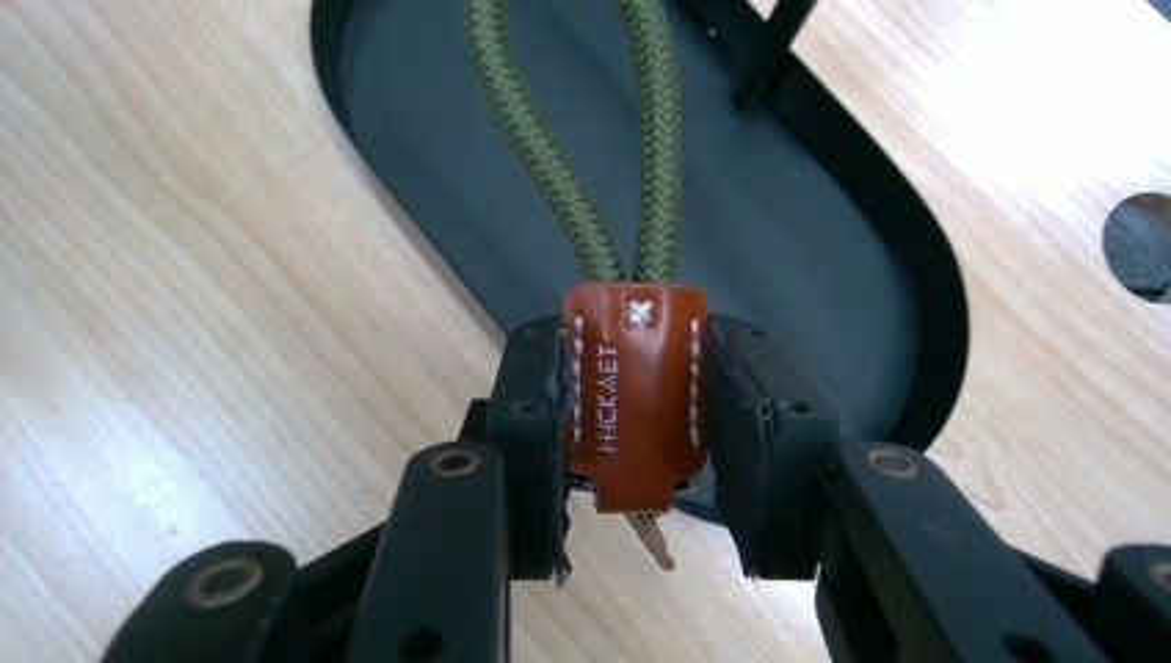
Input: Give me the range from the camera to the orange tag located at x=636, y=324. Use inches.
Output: 3.2 inches from the camera.
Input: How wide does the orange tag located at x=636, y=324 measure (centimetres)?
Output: About 1.9 centimetres, judging by the image.
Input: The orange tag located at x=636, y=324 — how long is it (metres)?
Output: Roughly 0.031 metres at its longest.
